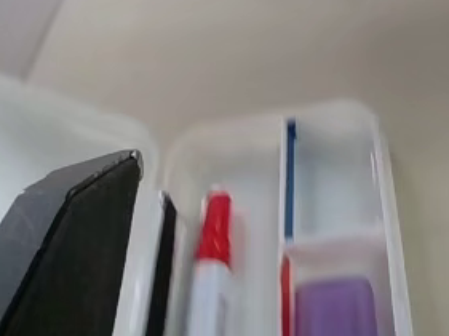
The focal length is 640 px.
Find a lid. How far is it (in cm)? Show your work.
Position in the image: (336, 311)
Opposite edges: (296, 335), (376, 329)
Size in pixels = √((376 - 296)² + (335 - 329)²) = 80 px
Physical size ≈ 2.5 cm
Depth = focal length · physical size / size in pixels = 640 · 2.5 / 80 = 20.0 cm
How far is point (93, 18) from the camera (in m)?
0.372
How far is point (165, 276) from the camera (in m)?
0.228
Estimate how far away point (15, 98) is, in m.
0.244
